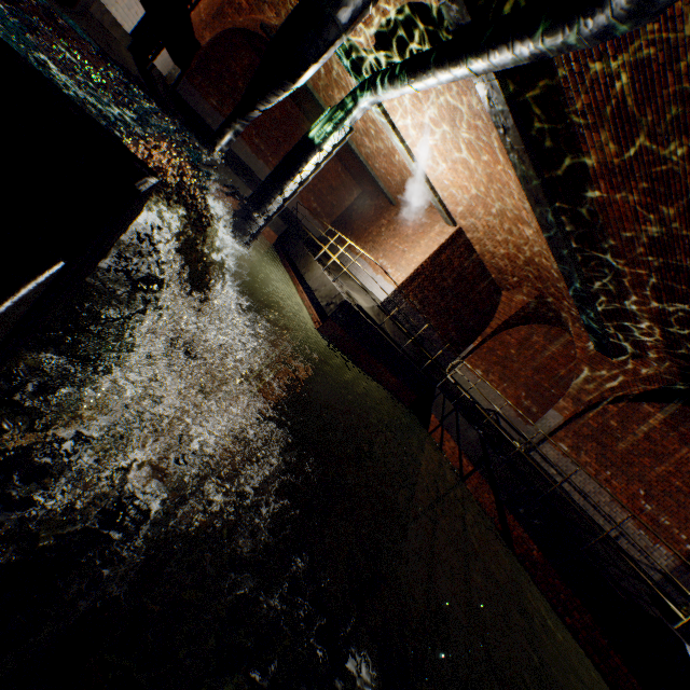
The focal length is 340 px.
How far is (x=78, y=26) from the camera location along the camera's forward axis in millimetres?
3793

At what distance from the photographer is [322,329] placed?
9.79 m

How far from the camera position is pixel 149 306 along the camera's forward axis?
3621mm

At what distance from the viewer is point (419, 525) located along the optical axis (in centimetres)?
991

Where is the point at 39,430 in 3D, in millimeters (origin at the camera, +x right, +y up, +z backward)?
(-4914, -1378, -5547)

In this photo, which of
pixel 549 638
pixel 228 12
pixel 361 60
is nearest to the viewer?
pixel 549 638

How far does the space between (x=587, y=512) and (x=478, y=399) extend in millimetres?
4976

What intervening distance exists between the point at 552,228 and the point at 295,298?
305 inches

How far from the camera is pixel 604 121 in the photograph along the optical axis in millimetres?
5023

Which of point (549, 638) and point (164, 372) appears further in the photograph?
point (164, 372)

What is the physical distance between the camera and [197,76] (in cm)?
1562

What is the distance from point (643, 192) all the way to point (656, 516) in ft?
25.9

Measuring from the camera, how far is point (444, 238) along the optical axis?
12.1 m

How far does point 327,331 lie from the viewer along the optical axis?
9867 mm

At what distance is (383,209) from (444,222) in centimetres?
520

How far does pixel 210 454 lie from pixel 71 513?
753 centimetres

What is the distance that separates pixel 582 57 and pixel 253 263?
15.8 m

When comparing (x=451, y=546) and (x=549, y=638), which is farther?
(x=451, y=546)

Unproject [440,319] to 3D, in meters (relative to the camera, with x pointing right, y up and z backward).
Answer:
(3.81, 1.01, -13.79)

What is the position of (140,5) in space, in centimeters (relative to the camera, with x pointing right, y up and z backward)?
(-393, 653, -664)

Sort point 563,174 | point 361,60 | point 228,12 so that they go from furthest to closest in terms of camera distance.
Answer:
1. point 228,12
2. point 361,60
3. point 563,174

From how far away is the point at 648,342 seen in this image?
28.0 feet

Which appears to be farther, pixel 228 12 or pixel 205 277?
pixel 228 12
